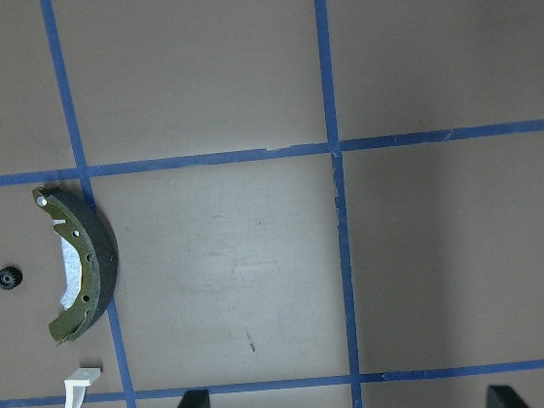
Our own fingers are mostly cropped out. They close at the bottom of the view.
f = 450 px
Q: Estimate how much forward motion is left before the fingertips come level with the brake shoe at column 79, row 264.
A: ~27 cm
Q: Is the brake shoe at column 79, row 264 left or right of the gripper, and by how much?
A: 24 cm to the left
